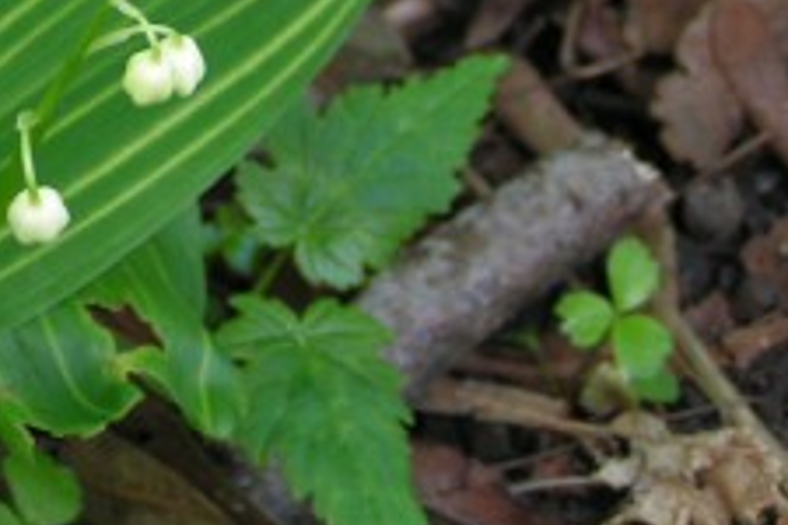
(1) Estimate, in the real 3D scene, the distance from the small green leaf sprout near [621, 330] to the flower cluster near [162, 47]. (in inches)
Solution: roughly 7 inches
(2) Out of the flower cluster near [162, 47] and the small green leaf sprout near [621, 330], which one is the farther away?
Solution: the small green leaf sprout
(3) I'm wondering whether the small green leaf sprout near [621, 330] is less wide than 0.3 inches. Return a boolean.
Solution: false
